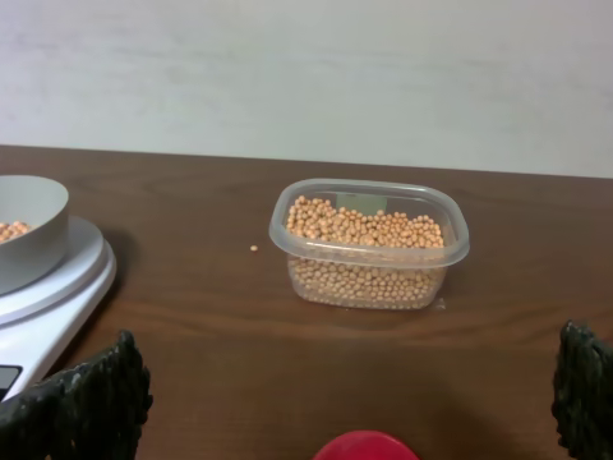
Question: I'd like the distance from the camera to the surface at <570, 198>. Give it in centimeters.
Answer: 52.6

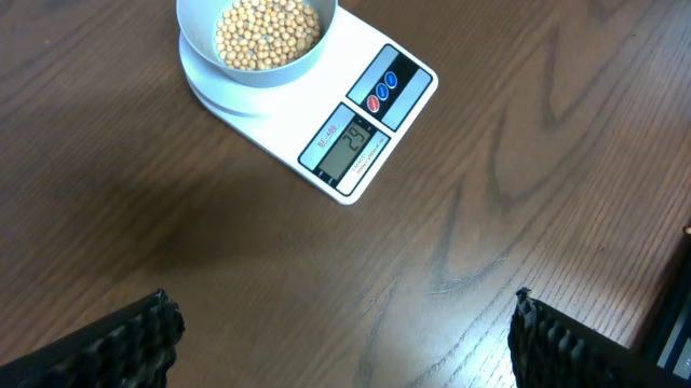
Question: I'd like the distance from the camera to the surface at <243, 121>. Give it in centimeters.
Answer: 30.2

